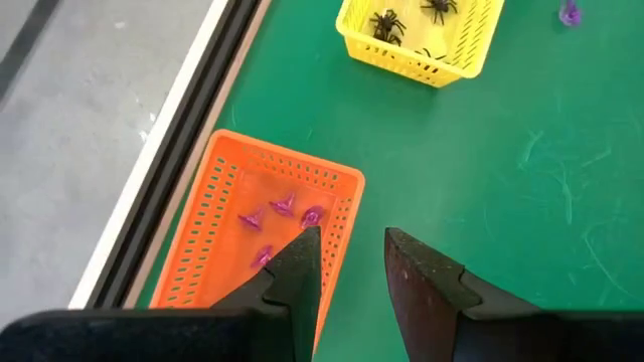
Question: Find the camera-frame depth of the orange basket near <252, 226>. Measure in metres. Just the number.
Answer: 0.272

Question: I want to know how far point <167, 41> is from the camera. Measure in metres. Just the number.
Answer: 1.161

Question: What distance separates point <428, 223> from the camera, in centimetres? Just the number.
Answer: 27.9

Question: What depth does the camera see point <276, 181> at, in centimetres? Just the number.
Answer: 27.7

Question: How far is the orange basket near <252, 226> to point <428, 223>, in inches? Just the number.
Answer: 5.9

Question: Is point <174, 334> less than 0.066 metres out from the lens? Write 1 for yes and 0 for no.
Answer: 1

